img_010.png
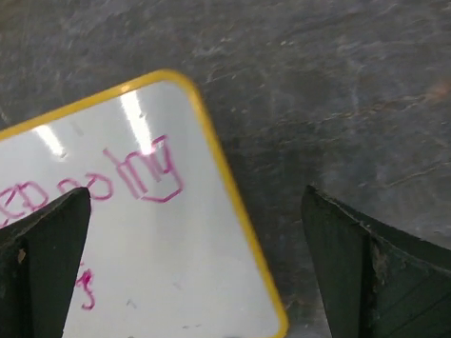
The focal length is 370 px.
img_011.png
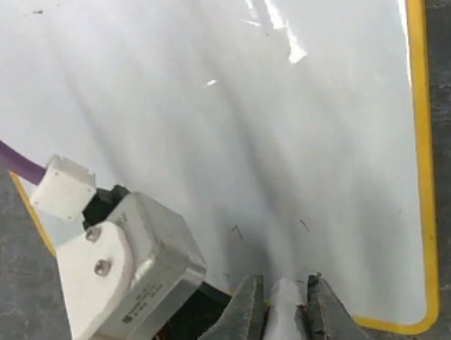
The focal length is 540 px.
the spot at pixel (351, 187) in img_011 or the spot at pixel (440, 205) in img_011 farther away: spot at pixel (440, 205) in img_011
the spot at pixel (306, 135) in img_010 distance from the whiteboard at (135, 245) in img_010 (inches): 6.7
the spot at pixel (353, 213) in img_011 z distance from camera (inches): 10.1
